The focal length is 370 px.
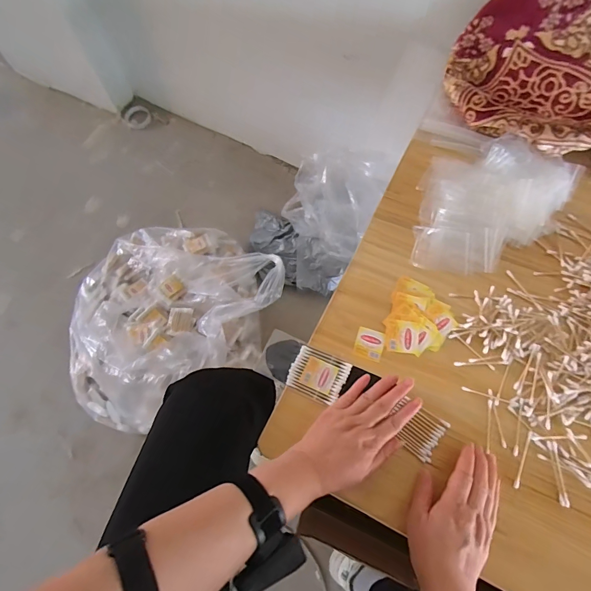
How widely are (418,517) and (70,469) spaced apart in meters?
0.948

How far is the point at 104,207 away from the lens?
4.218ft

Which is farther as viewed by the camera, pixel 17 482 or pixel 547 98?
pixel 17 482

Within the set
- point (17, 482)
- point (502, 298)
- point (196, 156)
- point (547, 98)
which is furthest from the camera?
point (196, 156)

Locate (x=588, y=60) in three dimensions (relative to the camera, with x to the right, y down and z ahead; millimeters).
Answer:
(445, -357, 564)

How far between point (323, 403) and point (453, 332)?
0.685 ft

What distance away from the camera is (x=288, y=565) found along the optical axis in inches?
14.63

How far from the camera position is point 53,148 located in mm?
1277

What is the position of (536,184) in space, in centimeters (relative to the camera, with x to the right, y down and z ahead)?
(37.0, -17.0, 57.0)

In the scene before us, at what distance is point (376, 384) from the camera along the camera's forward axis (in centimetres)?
46.6

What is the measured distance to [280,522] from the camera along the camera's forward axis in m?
0.361

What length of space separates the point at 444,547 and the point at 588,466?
0.225 meters

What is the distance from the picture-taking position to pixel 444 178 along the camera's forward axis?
1.946 feet

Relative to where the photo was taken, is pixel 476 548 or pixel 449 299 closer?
pixel 476 548

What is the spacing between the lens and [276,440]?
1.564 ft

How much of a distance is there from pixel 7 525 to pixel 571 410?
127.4cm

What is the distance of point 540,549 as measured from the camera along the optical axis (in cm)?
44.1

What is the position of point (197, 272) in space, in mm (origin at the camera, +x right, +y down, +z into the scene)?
(-267, -62, 1005)

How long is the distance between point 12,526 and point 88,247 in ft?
2.727

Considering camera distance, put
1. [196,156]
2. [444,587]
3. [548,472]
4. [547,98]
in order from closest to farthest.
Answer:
[444,587]
[548,472]
[547,98]
[196,156]

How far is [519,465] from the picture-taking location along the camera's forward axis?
0.467 metres

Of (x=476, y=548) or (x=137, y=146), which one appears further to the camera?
(x=137, y=146)

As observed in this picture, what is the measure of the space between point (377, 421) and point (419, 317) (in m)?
0.167
